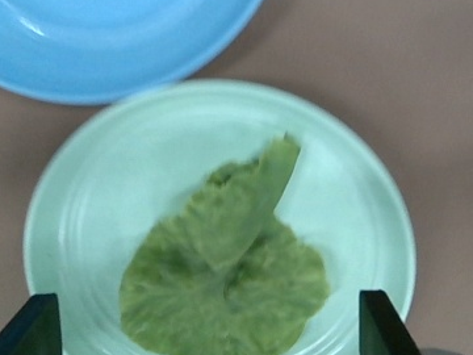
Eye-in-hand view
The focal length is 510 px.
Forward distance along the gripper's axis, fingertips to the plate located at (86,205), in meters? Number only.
0.112

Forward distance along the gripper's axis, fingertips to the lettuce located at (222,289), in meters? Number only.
0.104

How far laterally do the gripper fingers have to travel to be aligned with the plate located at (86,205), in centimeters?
left by 7.4

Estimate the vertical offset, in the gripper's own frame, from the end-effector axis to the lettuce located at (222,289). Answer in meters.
down by 0.047

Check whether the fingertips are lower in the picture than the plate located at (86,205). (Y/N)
Y

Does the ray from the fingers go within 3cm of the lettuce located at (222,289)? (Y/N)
N

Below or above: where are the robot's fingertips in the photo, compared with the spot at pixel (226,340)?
above

